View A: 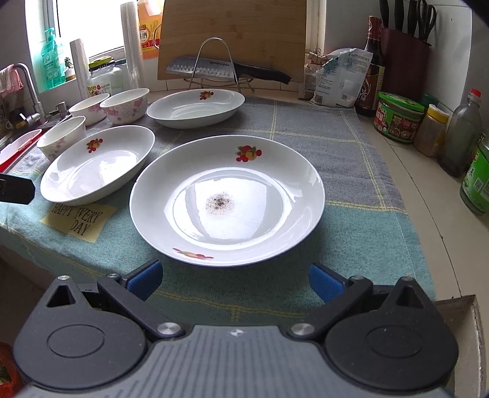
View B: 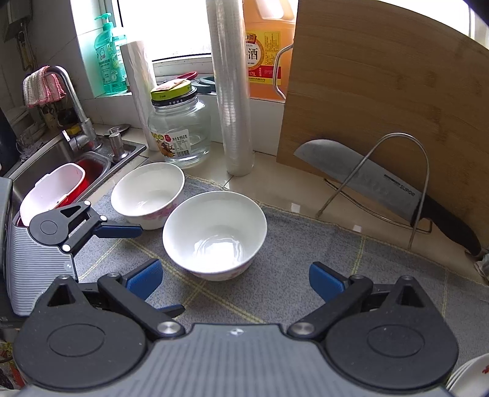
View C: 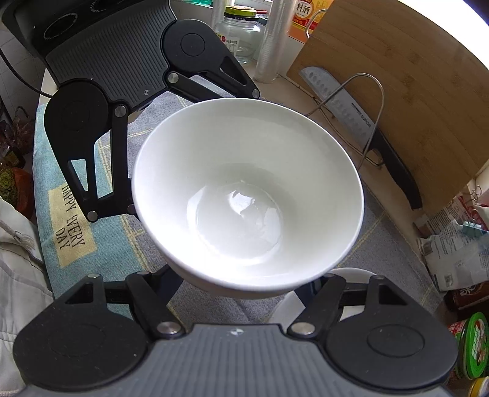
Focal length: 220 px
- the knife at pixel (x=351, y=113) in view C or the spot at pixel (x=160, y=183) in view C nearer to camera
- Should be the spot at pixel (x=160, y=183) in view C.
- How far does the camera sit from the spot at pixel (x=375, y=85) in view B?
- Estimated at 19.3 cm.
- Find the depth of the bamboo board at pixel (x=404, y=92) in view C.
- Roughly 22.9 cm.
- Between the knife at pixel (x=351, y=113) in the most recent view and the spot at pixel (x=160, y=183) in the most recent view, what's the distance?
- It's about 31.5 cm.
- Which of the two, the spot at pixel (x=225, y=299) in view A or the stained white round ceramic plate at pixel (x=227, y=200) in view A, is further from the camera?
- The stained white round ceramic plate at pixel (x=227, y=200) in view A is deeper.
